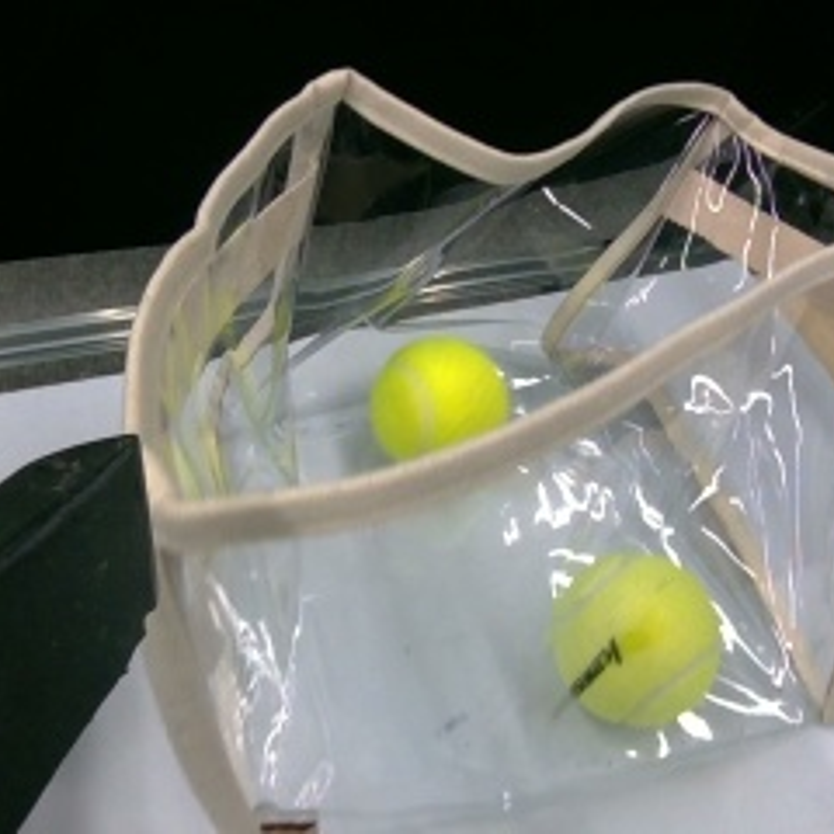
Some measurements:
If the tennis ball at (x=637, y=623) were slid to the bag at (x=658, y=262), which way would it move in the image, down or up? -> up
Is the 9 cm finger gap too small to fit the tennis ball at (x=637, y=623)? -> nope
